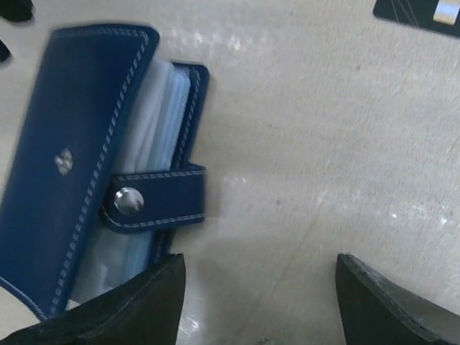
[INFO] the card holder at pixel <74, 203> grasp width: 8 centimeters
